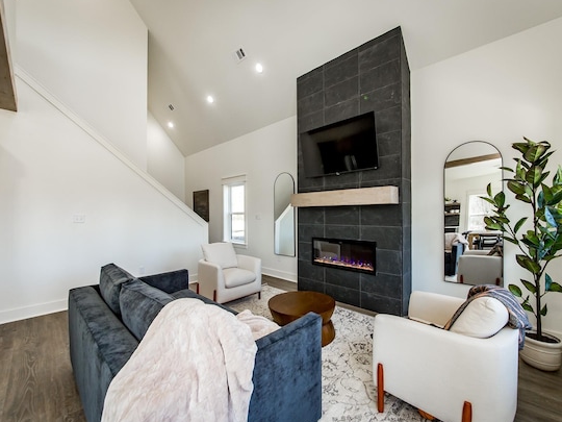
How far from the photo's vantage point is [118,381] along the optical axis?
3.02ft

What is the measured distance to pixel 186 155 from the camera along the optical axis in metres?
8.01

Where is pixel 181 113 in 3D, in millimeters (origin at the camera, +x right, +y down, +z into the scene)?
(-2482, -2488, 6434)

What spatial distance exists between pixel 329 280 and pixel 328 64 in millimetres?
3163

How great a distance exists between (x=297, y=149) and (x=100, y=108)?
11.4ft

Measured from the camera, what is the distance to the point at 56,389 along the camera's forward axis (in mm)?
1957

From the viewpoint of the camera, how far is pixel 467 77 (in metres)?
2.72

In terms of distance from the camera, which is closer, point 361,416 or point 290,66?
point 361,416

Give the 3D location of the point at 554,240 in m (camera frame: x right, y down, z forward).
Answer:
(2.16, 0.23, 1.83)

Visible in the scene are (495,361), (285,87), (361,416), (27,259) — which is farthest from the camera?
(285,87)

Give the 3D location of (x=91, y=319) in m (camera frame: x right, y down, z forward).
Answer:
(-1.07, 0.61, 1.50)

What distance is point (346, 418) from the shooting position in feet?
5.09

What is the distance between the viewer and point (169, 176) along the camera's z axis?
790cm

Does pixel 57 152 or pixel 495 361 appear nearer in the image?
pixel 495 361

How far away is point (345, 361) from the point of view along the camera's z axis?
7.00 feet

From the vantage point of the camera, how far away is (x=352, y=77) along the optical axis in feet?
10.8

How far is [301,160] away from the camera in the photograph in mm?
3962

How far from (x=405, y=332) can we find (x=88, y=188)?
4290 mm

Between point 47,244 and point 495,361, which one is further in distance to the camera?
point 47,244

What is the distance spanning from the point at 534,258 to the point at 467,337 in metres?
1.30

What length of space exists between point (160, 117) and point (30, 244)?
5075mm

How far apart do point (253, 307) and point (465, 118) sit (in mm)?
3503

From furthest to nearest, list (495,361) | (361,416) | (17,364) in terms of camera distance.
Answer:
(17,364) > (361,416) > (495,361)
